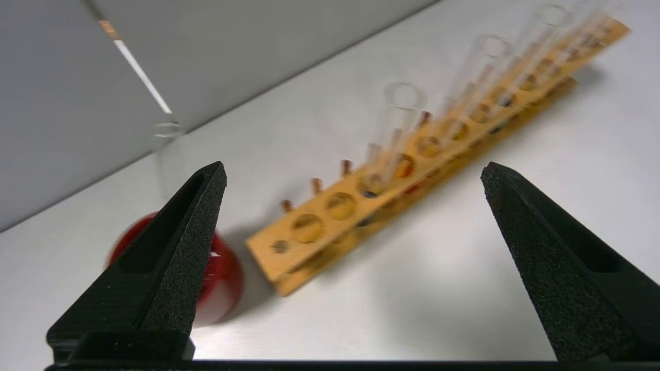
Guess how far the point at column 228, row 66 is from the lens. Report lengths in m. That's 0.353 m.
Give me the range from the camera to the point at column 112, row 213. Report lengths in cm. Somewhere near 34.8 cm.
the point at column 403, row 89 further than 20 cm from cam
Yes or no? Yes.
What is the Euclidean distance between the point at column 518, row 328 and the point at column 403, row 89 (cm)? The distance is about 28.1 cm.
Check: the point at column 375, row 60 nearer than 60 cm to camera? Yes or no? Yes.
